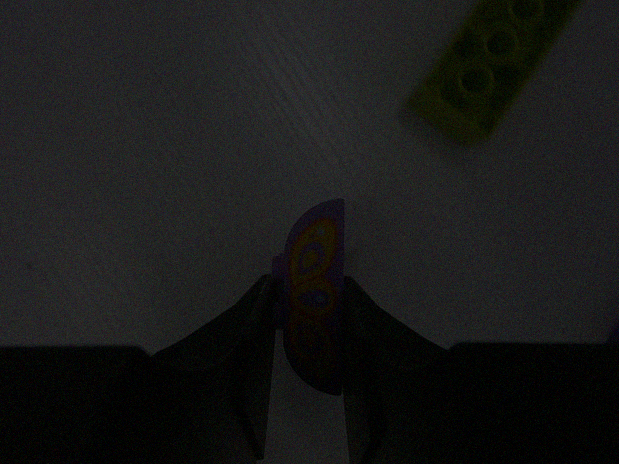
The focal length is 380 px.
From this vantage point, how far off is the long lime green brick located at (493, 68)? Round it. 14 centimetres.
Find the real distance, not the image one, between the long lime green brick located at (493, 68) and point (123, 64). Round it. 14 centimetres.
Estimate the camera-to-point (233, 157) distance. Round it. 15 centimetres.
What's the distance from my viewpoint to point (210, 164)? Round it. 15 centimetres.
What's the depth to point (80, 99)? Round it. 15 centimetres.
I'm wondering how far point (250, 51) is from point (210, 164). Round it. 5 centimetres.
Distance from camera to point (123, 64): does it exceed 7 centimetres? Yes.
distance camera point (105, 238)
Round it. 15 centimetres.
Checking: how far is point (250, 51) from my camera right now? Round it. 15 centimetres.
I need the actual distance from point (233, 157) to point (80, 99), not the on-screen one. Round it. 6 centimetres.
